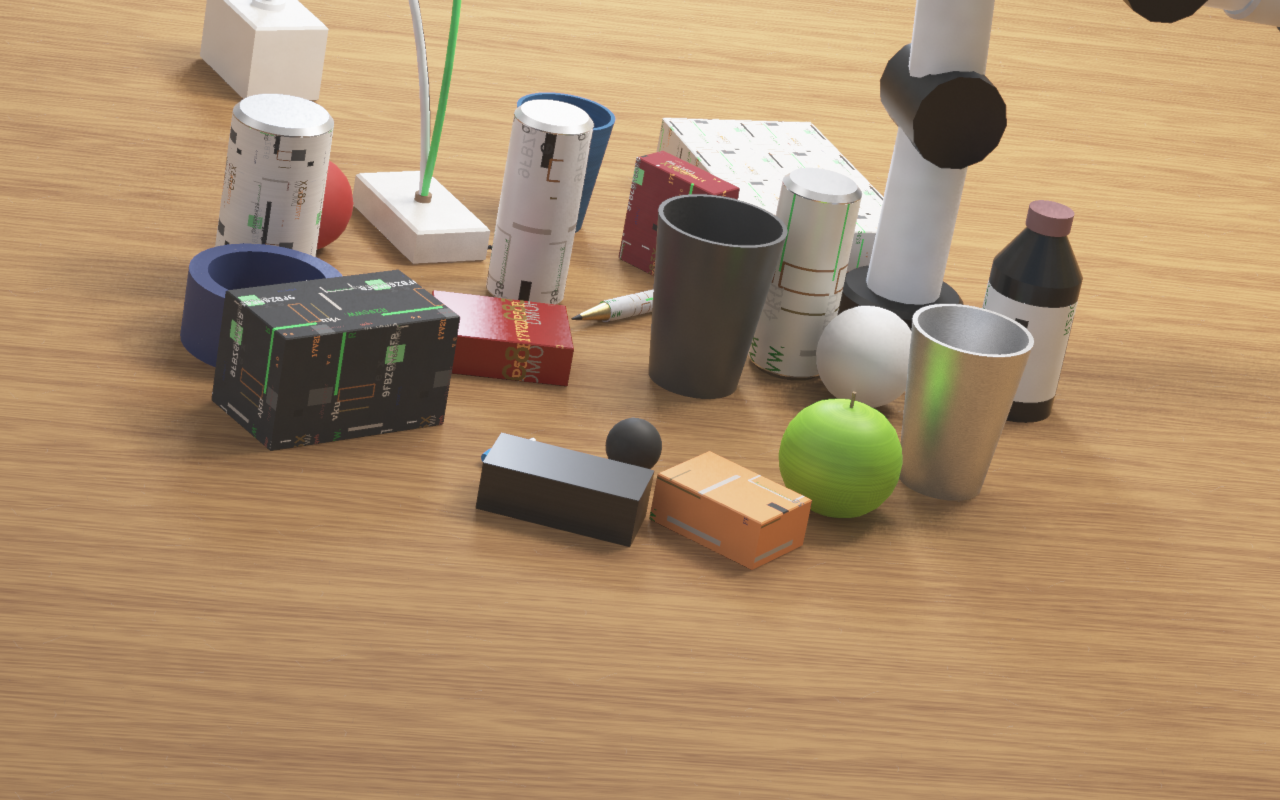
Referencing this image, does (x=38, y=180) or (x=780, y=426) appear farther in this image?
(x=38, y=180)

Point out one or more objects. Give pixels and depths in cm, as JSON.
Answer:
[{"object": "box", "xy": [334, 358], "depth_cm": 221.1}, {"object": "can", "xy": [539, 202], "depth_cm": 243.2}]

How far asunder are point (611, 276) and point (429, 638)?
1.843 feet

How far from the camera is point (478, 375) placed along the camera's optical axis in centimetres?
236.0

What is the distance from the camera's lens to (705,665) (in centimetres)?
206.3

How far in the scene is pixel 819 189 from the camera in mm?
2388

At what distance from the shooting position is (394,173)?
2583mm

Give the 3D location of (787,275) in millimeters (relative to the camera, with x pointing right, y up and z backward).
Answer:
(96, 81, -2406)

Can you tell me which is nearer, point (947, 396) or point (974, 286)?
point (947, 396)

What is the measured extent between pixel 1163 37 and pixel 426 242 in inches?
38.72

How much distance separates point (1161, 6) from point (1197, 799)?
61.0cm

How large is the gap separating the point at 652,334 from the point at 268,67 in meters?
0.48

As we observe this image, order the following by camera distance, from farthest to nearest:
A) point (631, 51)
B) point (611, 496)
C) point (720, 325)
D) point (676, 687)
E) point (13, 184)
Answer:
point (631, 51) → point (13, 184) → point (720, 325) → point (611, 496) → point (676, 687)

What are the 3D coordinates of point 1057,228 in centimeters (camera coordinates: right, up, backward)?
(27.2, 11.2, -239.7)

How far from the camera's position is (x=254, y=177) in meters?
2.37

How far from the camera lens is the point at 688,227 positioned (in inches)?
94.60

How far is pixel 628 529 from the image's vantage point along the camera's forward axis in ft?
7.13

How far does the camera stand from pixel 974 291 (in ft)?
8.64
